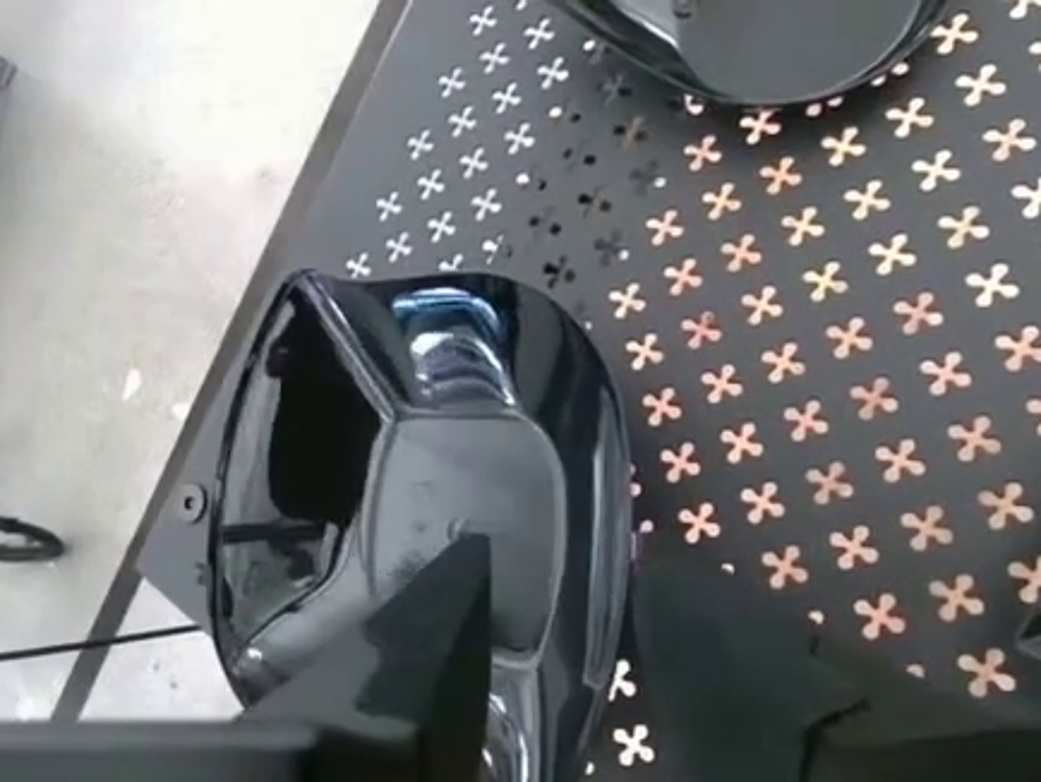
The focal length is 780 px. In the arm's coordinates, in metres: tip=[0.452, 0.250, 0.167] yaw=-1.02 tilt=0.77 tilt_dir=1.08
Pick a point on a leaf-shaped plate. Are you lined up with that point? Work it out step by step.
Leaf-shaped plate: at (420, 516)
Spot straight below the gripper: (569, 577)
Gap right in the picture ≈ -0.020 m
Gap up in the picture ≈ 0.010 m
Picture right, in the arm's axes = (cos(yaw), sin(yaw)) = (cos(-1.02), sin(-1.02)) = (0.523, -0.852)
Picture up, in the arm's axes = (-sin(yaw), cos(yaw)) = (0.852, 0.523)
Move = gap right × picture right + gap up × picture up = -0.020 × (0.523, -0.852) + 0.010 × (0.852, 0.523) = (-0.002, 0.022) m
Target = tip + move = (0.452, 0.250) + (-0.002, 0.022) = (0.450, 0.272) m
Length of the move = √((-0.002)² + 0.022²) = 0.022 m
Lined up (within 0.02 m)? 0.022 ≥ 0.02, so no
